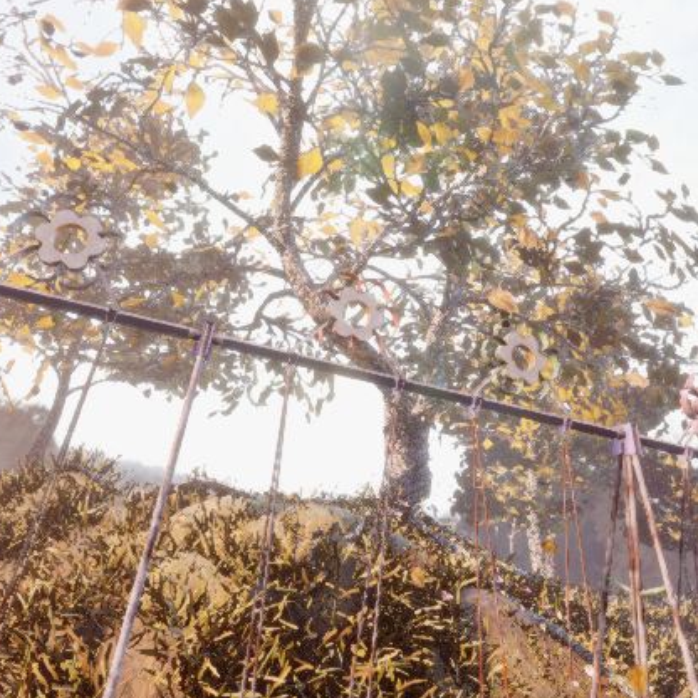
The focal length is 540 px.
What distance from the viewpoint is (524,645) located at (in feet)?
48.3

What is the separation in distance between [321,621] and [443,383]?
14704 mm

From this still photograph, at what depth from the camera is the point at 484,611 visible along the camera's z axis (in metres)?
15.1

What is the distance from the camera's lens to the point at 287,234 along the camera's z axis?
19.5m

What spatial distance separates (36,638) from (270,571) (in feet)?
18.1

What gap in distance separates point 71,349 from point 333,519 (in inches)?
1209

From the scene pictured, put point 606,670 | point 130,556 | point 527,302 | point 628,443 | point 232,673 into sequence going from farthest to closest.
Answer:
point 527,302 > point 606,670 > point 130,556 > point 232,673 > point 628,443

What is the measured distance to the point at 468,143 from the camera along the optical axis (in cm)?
1349

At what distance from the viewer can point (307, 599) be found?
12.4m

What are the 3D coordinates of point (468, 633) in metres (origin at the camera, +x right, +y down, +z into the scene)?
(2.98, 6.89, 14.31)

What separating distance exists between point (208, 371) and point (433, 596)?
32381 millimetres

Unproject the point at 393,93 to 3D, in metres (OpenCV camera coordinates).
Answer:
(1.23, -7.09, 14.00)

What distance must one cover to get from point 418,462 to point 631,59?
1662 centimetres

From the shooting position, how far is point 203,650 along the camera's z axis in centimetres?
1102

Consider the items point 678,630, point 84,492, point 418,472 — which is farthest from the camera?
point 418,472

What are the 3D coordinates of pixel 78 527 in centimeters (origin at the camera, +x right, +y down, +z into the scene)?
(-828, 532, 1733)

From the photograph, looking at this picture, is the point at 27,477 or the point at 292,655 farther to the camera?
the point at 27,477

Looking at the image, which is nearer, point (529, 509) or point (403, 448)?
point (403, 448)

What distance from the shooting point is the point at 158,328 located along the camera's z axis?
612 cm

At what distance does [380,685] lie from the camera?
11680 millimetres

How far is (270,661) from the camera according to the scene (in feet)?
36.9

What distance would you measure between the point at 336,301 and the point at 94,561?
12055 mm

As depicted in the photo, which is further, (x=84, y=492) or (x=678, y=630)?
(x=84, y=492)
